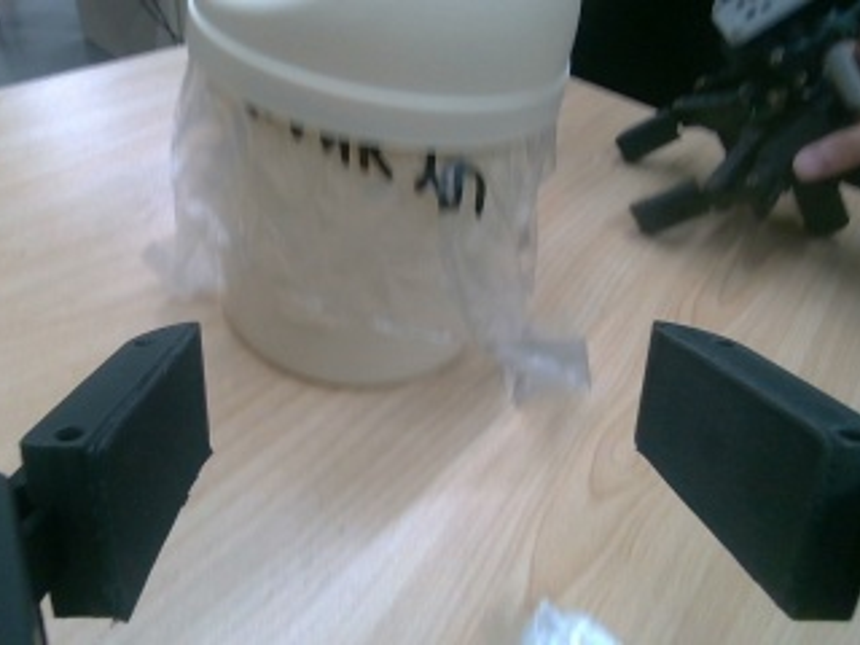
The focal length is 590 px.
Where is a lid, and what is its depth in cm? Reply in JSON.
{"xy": [409, 73], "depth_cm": 15.8}
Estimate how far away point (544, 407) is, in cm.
25.9
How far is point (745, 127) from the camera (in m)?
0.351
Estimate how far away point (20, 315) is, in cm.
26.5
